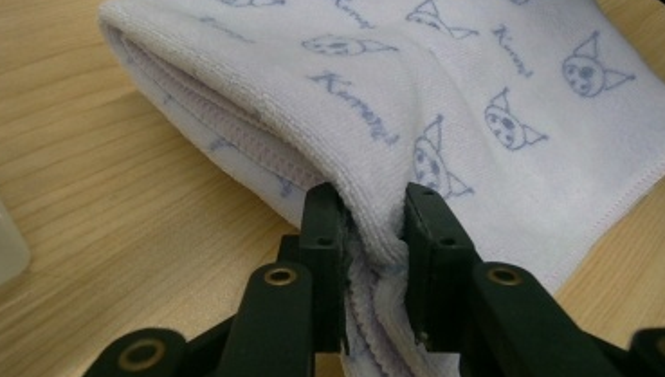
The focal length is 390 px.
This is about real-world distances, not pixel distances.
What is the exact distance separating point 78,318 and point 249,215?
62 millimetres

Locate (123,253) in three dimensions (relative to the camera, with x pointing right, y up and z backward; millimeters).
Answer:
(-70, -22, -129)

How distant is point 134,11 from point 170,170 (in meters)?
0.061

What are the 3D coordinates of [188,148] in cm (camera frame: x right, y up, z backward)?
(-5.7, 1.6, -15.4)

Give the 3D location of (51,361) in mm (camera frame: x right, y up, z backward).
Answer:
(-81, -50, -111)

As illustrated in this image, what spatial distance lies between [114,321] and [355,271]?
0.263 ft

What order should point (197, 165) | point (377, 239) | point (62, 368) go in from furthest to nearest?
point (197, 165) > point (62, 368) > point (377, 239)

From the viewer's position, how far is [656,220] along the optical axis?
192 millimetres

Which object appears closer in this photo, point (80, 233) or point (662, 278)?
point (80, 233)

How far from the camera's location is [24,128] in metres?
0.143

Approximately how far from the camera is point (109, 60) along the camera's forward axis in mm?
166

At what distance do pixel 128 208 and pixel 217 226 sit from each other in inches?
1.23

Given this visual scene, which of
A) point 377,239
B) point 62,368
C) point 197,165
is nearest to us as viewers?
point 377,239

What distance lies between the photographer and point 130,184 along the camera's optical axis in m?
0.142

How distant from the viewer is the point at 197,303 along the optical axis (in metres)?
0.127

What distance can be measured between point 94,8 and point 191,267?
135mm

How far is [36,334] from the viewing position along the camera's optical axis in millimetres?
113

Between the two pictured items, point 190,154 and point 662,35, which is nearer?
point 190,154

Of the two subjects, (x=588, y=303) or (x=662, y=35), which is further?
(x=662, y=35)

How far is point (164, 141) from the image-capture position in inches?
6.03

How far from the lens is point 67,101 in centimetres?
15.3

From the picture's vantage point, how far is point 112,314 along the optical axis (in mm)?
120
